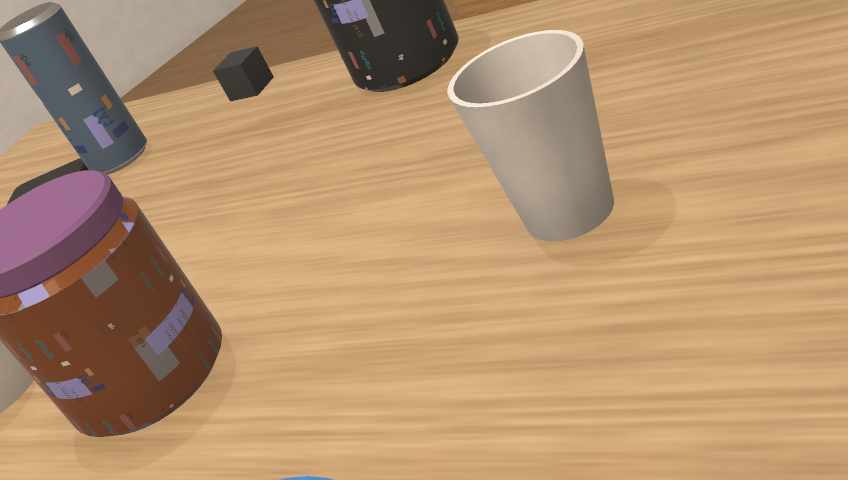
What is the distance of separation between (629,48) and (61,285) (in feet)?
1.192

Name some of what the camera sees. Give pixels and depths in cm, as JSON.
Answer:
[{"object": "jar", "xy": [100, 306], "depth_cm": 43.0}, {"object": "cup", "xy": [539, 131], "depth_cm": 41.5}]

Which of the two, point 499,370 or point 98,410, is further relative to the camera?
point 98,410

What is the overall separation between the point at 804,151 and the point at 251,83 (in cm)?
47.4

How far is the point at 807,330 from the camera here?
352 mm

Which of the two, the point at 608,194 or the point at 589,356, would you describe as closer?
the point at 589,356

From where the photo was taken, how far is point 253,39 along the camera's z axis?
3972 mm

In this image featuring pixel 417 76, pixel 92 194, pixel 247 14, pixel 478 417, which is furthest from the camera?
pixel 247 14

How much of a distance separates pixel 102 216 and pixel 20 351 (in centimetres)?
7.5

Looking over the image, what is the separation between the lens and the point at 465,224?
503 mm

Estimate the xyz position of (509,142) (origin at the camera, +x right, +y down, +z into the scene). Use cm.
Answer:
(3.8, -4.3, 42.1)

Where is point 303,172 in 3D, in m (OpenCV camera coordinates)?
(-0.081, -0.045, 0.632)

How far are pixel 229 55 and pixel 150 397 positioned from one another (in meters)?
0.416

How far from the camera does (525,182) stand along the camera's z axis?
436 mm

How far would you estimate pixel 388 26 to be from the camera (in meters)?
0.648

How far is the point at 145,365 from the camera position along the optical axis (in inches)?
17.71

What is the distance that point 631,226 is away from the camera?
445mm

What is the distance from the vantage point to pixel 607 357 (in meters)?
0.382
